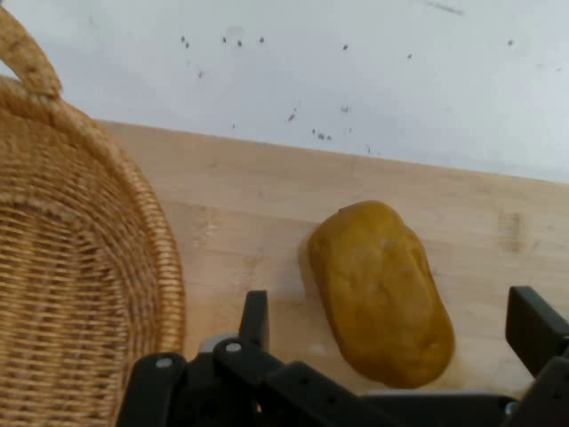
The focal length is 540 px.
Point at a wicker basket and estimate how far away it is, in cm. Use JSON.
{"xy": [81, 268], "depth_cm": 30.5}
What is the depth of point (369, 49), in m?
0.361
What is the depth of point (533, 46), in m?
0.354
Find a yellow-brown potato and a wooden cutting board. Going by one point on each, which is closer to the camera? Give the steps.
Yellow-brown potato: at (382, 294), depth ≈ 24.7 cm
Wooden cutting board: at (241, 205), depth ≈ 31.4 cm
Compare the depths: 24.7 < 31.4
Closer to the camera: yellow-brown potato
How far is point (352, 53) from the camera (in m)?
0.361
